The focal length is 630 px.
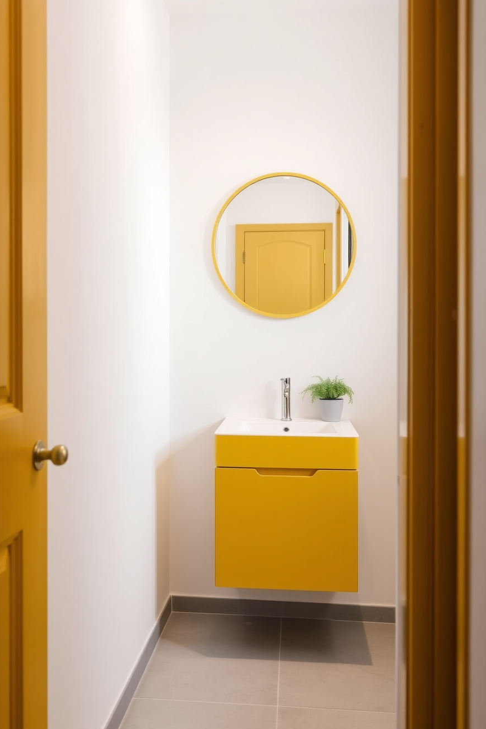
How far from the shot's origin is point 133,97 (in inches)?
85.8

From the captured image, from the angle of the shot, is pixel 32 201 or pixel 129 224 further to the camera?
pixel 129 224

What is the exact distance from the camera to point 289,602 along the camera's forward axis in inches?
110

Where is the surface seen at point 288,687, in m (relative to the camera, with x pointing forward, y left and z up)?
(2.21, -0.16, -1.13)

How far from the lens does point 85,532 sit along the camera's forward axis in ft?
5.46

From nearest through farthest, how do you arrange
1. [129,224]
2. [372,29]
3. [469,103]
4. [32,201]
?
1. [469,103]
2. [32,201]
3. [129,224]
4. [372,29]

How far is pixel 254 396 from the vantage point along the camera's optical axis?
2856mm

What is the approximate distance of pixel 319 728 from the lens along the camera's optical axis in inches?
77.5

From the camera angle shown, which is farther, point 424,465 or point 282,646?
point 282,646

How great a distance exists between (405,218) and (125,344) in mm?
1278

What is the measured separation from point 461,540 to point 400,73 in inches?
30.2

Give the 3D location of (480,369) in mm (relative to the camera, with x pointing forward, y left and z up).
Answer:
(806, -303, -7)

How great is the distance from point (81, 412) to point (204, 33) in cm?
203

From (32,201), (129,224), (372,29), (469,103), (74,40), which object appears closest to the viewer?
(469,103)

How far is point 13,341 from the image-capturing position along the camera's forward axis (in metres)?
1.05

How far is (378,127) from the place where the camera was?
277cm

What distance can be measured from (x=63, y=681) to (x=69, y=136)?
4.30ft

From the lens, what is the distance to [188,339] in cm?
287

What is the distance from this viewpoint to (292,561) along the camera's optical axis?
2418 mm

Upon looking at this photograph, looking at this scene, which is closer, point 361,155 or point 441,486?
point 441,486

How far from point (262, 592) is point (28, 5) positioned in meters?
2.44

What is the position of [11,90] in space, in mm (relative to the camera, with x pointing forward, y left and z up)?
(1019, 379, 449)

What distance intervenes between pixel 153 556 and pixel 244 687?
603 millimetres
